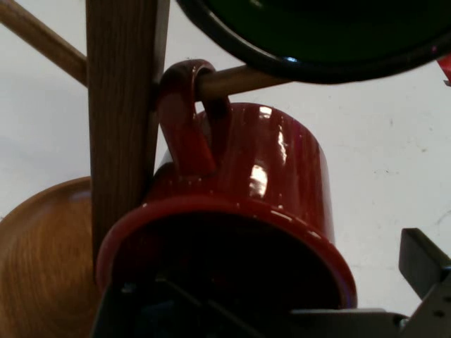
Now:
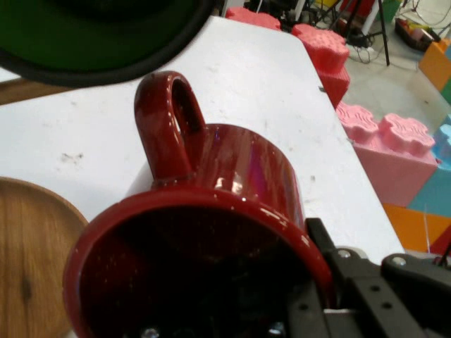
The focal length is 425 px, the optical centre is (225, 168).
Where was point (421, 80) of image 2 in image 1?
out of view
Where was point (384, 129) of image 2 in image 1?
out of view
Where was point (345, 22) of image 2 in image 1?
hidden
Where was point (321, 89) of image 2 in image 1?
[446, 82]
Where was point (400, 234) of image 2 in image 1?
out of view
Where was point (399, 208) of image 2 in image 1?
out of view
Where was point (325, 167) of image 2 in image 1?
out of view
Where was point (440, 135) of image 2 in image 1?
out of view
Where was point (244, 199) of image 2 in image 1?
moved
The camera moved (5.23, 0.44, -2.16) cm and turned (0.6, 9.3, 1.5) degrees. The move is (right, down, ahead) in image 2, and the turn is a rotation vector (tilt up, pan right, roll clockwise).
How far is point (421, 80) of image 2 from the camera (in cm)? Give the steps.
Same point in image 1: out of view, so can't triangulate
Depth by eye ≈ 259.5 cm
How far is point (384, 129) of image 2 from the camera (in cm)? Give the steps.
Same point in image 1: out of view, so can't triangulate
Depth by eye ≈ 108.7 cm
